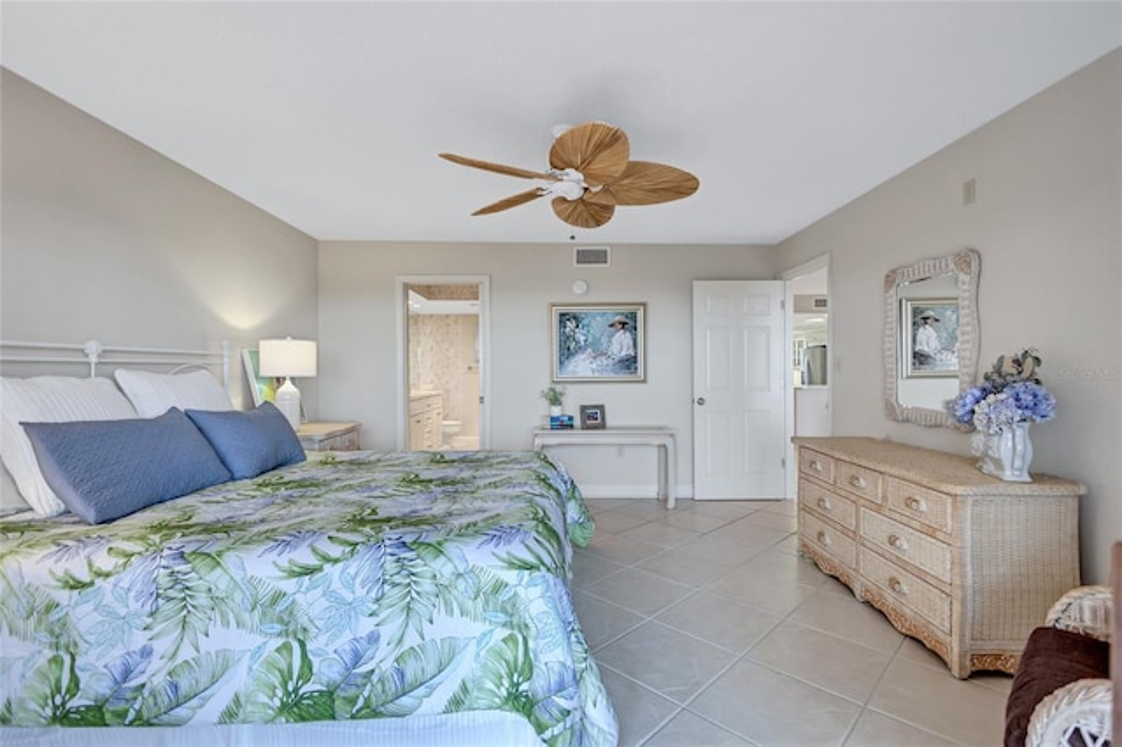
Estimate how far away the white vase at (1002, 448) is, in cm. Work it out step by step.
Endpoints: (1017, 422), (1017, 482)
True size ≈ 23.6 cm
Size in the image = 482 - 422 = 60 px
Focal length ≈ 460 px
Depth = focal length * true size / size in the image = 460 * 23.6 / 60 = 180.9 cm
